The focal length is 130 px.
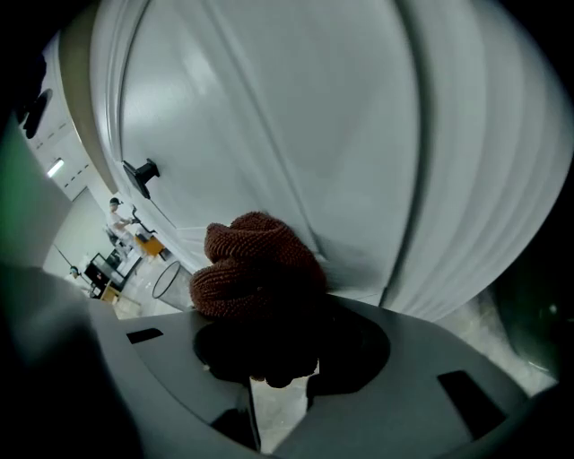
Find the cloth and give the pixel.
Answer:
(256, 264)

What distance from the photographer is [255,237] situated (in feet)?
0.24

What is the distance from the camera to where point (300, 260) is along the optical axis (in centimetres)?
8.0

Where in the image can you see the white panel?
[296,117]

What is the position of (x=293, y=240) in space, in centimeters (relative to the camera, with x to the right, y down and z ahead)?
(0.2, 0.8, 8.1)

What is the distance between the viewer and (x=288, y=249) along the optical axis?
3.08 inches

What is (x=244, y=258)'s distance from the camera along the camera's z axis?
0.07 m

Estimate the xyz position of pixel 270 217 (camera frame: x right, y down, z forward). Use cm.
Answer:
(-1.2, -0.6, 8.1)

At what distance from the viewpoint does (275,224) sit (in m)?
0.08

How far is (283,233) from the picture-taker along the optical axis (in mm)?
78

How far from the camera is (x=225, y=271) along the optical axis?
0.225 feet

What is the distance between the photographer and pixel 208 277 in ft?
0.22
